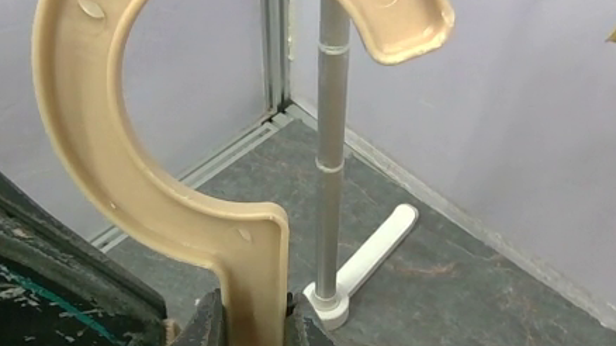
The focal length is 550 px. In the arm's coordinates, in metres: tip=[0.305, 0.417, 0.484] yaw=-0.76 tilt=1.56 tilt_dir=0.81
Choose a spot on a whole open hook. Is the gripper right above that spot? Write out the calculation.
Whole open hook: at (96, 92)
Going straight down, the gripper lands at: (257, 309)
Error right in the picture ≈ -0.028 m
Error up in the picture ≈ 0.009 m
Picture right, in the arm's axes = (cos(yaw), sin(yaw)) = (cos(-0.76), sin(-0.76)) = (0.725, -0.689)
Picture up, in the arm's axes = (-sin(yaw), cos(yaw)) = (0.689, 0.725)
Move = error right × picture right + error up × picture up = -0.028 × (0.725, -0.689) + 0.009 × (0.689, 0.725) = (-0.014, 0.026) m
Goal = tip + move = (0.305, 0.417) + (-0.014, 0.026) = (0.291, 0.443) m
Distance to move = √((-0.014)² + 0.026²) = 0.030 m
Lined up (within 0.02 m)? 0.030 ≥ 0.02, so no
